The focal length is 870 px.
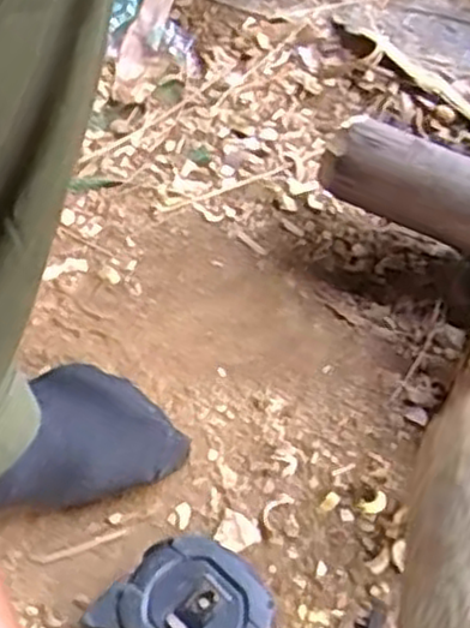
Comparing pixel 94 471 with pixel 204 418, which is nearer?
pixel 94 471

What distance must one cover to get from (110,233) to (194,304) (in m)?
0.095

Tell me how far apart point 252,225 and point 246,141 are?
0.299 feet

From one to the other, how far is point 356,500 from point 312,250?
0.206 m

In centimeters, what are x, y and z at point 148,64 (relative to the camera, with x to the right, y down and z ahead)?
(-8.0, -23.0, 78.6)

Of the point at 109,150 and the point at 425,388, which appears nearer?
the point at 425,388

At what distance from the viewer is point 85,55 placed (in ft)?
1.315

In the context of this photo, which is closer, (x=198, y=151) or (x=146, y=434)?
(x=146, y=434)

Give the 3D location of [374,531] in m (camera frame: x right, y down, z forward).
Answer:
(0.084, 0.130, 0.534)

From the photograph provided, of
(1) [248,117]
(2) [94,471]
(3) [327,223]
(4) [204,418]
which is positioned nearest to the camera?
(2) [94,471]

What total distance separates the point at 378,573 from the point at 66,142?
0.996ft

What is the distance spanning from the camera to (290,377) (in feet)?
1.960

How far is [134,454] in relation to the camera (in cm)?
52.5

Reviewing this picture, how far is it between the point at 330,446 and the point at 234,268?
0.162m

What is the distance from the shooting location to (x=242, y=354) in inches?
24.01

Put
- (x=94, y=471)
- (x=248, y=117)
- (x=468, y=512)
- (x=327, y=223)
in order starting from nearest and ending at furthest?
(x=468, y=512)
(x=94, y=471)
(x=327, y=223)
(x=248, y=117)

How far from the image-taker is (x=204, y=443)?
56.7 cm

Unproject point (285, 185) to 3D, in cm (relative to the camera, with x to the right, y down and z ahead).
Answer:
(4.2, -10.5, 70.5)

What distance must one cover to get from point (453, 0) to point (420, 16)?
0.045m

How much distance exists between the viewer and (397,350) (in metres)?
0.615

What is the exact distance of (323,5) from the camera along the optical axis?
2.699 feet

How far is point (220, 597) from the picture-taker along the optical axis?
0.469 metres

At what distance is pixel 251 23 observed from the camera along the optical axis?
2.671 ft
